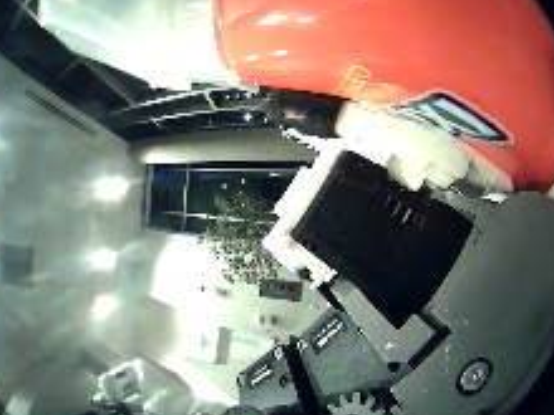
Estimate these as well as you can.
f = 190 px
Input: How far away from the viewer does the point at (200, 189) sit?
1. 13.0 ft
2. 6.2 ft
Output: 1
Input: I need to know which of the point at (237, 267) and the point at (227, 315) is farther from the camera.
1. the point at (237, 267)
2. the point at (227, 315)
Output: 2
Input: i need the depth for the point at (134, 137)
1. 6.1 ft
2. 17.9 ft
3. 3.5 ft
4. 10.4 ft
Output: 4
